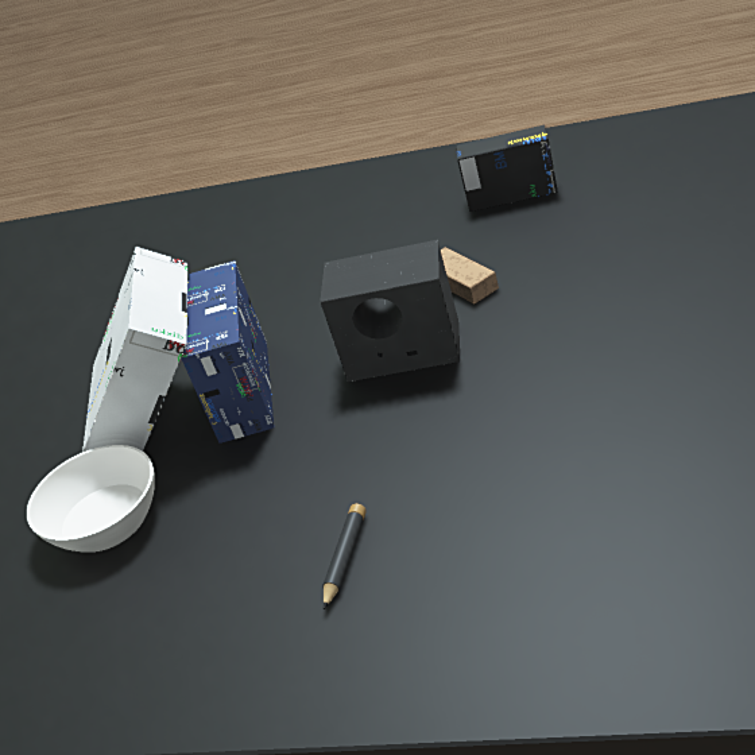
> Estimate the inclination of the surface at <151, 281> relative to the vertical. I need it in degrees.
52
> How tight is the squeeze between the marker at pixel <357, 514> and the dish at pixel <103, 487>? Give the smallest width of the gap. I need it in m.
0.158
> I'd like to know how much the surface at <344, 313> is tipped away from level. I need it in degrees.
90
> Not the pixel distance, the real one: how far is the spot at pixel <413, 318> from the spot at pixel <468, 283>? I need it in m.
0.100
